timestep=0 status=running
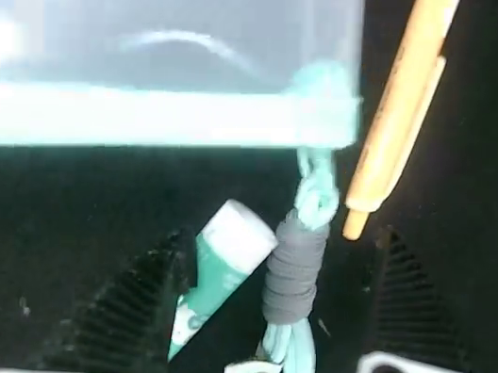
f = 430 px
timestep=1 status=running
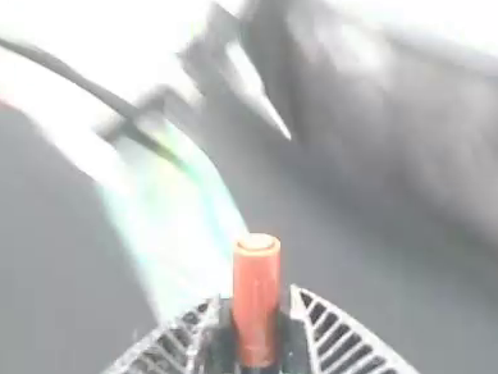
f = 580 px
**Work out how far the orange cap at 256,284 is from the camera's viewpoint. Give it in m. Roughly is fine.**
0.12 meters

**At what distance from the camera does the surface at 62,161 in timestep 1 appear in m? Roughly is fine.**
0.59 meters

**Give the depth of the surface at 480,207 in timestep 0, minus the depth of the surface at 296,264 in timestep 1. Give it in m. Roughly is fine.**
-0.34 meters

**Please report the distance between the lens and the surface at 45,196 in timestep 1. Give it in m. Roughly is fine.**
0.54 meters

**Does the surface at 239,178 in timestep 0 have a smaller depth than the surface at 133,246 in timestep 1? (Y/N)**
Y

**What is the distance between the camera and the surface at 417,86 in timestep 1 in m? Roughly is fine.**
0.64 meters

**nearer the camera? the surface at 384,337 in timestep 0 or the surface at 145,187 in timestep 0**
The surface at 384,337 in timestep 0

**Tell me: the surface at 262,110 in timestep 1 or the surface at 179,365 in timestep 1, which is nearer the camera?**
The surface at 179,365 in timestep 1

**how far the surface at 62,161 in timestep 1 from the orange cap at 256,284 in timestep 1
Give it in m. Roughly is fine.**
0.50 meters

